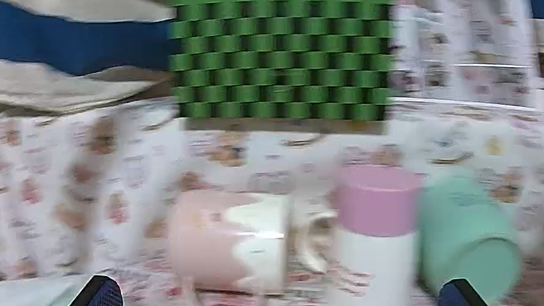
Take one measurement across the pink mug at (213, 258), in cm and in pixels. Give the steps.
Actual size: about 9.1 cm
Edge pixels: (168, 256), (287, 263)
Apparent size = sqrt((287 - 168)^2 + (263 - 256)^2) = 119 px
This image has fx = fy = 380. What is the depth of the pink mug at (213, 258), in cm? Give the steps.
Depth = focal length * actual size / apparent size = 380 * 9.1 / 119 = 29.1 cm
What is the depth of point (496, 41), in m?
0.384
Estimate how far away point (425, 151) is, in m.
0.310
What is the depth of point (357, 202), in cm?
25.8
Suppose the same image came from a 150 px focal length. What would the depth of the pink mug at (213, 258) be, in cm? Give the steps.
Depth = focal length * actual size / apparent size = 150 * 9.1 / 119 = 11.5 cm
